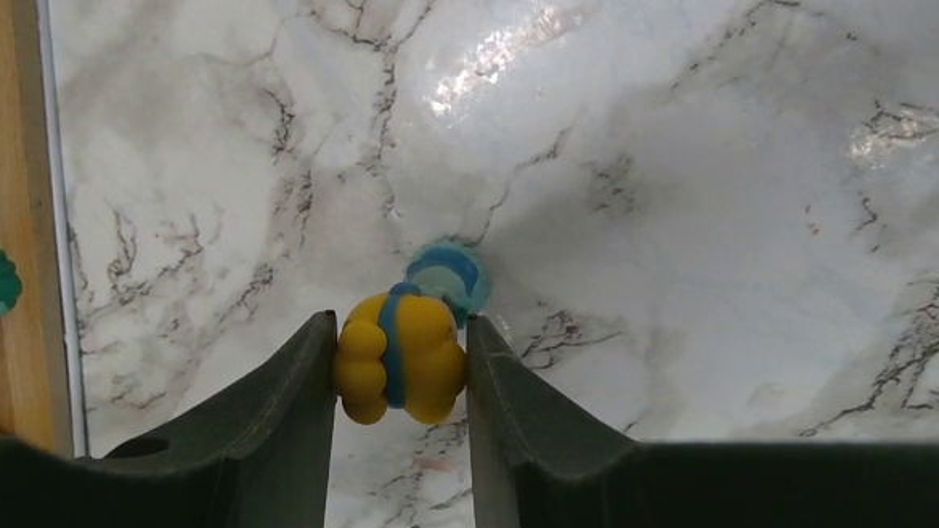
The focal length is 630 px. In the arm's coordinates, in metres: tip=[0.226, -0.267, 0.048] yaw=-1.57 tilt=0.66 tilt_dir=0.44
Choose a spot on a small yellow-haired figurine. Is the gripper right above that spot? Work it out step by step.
Small yellow-haired figurine: pixel (398, 360)
Where the gripper would land: (402, 330)
Error right in the image ~ 0.004 m
Error up in the image ~ 0.000 m
Image right, in the arm's axes = (cos(yaw), sin(yaw)) = (cos(-1.57), sin(-1.57)) = (0.001, -1.000)
Image up, in the arm's axes = (-sin(yaw), cos(yaw)) = (1.000, 0.001)
Move = error right * image right + error up * image up = 0.004 * (0.001, -1.000) + 0.000 * (1.000, 0.001) = (0.000, -0.004) m
New position = tip + move = (0.226, -0.267) + (0.000, -0.004) = (0.226, -0.271) m
Distance to move = sqrt(0.000**2 + (-0.004)**2) = 0.004 m
Lined up (within 0.02 m)? 0.004 < 0.02, so yes
